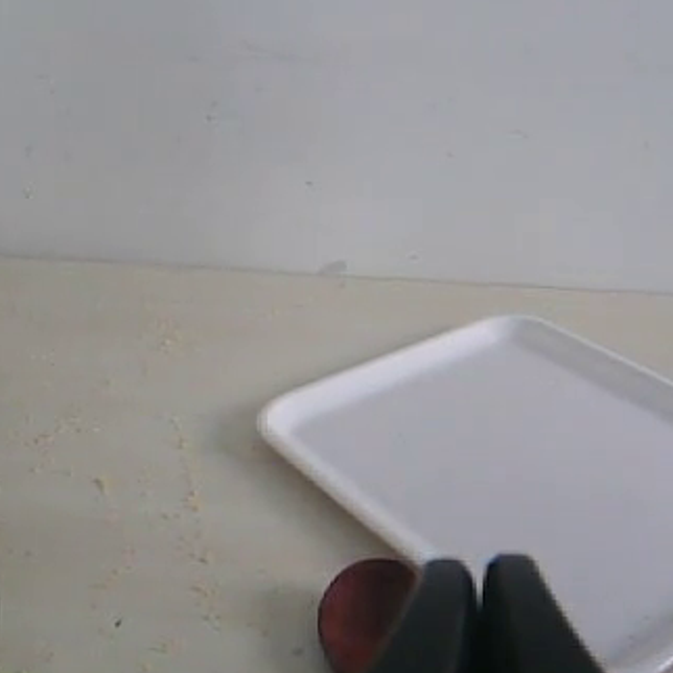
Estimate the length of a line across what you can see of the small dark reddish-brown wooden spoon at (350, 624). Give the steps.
Physical size: about 4.6 cm
Edge pixels: (330, 663), (386, 558)
Size in pixels = sqrt((386 - 330)^2 + (663 - 558)^2) = 119 px
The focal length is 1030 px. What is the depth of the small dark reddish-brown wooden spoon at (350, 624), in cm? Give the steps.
Distance = focal length * physical size / size in pixels = 1030 * 4.6 / 119 = 39.8 cm
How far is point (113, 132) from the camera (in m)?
0.694
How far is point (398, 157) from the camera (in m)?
0.670
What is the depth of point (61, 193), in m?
0.724
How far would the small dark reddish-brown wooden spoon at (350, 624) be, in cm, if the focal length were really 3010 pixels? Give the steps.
Distance = focal length * physical size / size in pixels = 3010 * 4.6 / 119 = 116.4 cm
